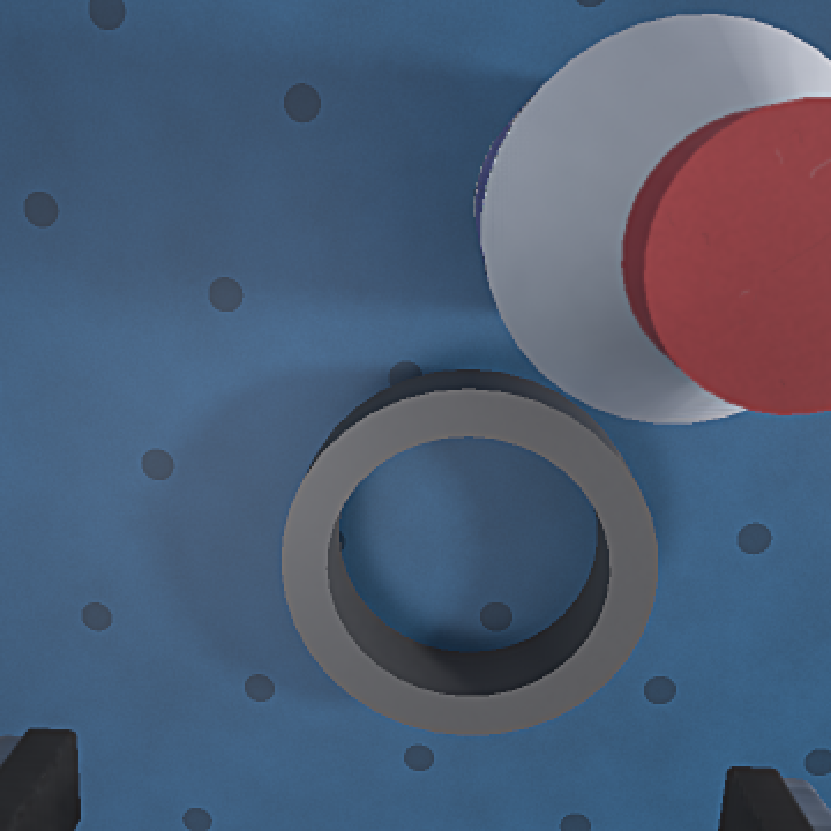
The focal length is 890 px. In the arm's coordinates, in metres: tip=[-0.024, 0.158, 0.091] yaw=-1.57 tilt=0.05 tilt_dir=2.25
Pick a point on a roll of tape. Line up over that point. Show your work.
Roll of tape: at (469, 677)
Spot straight below the gripper: (436, 429)
Offset right in the image ≈ 0.014 m
Offset up in the image ≈ -0.070 m
Image right, in the arm's axes = (cos(yaw), sin(yaw)) = (cos(-1.57), sin(-1.57)) = (0.001, -1.000)
Image up, in the arm's axes = (-sin(yaw), cos(yaw)) = (1.000, 0.001)
Move = offset right × image right + offset up × image up = 0.014 × (0.001, -1.000) + (-0.070) × (1.000, 0.001) = (-0.070, -0.014) m
Target = tip + move = (-0.024, 0.158) + (-0.070, -0.014) = (-0.094, 0.144) m
Distance to move = √((-0.070)² + (-0.014)²) = 0.071 m
Lined up to begin with (within 0.02 m)? 0.071 ≥ 0.02, so no
